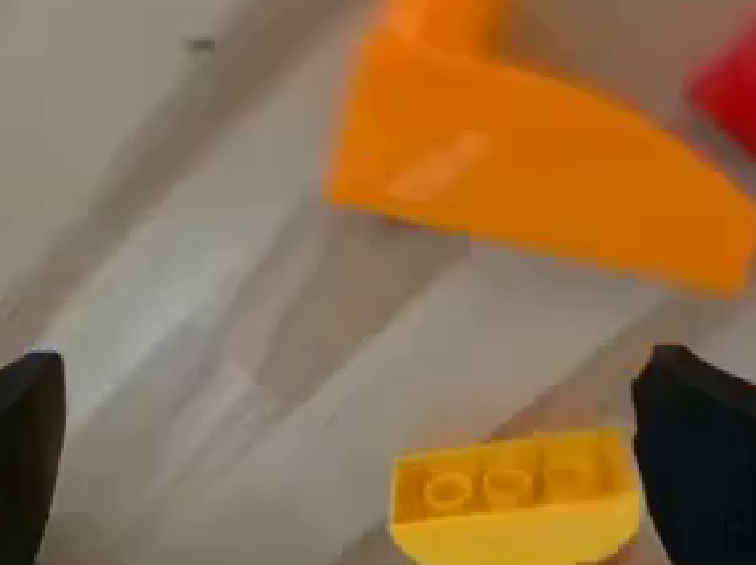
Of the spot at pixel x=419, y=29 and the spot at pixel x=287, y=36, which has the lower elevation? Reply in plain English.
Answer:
The spot at pixel x=287, y=36 is lower.
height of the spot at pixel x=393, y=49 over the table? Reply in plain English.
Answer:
Its height is 3.1 centimetres.
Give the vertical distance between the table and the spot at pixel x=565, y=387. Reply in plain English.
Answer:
Its height is 0.0 centimetres.
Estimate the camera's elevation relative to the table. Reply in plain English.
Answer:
The camera is at 21.8 centimetres.
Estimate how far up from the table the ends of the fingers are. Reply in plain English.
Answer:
I'd estimate 12.3 centimetres.
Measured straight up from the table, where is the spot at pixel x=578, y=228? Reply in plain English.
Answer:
It's 3.2 centimetres up.
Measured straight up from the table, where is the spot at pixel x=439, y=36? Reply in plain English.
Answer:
Its height is 2.9 centimetres.
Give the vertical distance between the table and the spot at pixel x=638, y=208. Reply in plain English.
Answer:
Its height is 3.2 centimetres.
